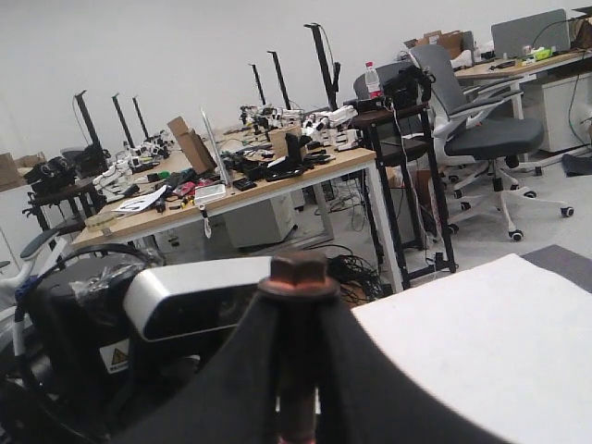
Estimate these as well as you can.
[INFO] farther item, the spot at pixel (394, 147) vs the spot at pixel (168, 109): The spot at pixel (168, 109).
[INFO] the spot at pixel (458, 156) depth from viewpoint: 8.0 ft.
[INFO] nearer of the spot at pixel (198, 255) and the spot at pixel (191, 63): The spot at pixel (198, 255).
[INFO] the spot at pixel (393, 237) camera distance: 7.0 ft.
[INFO] dist the spot at pixel (315, 86) to the spot at pixel (198, 255): 6.7 ft.
[INFO] camera range to the spot at pixel (315, 86): 14.2 ft.
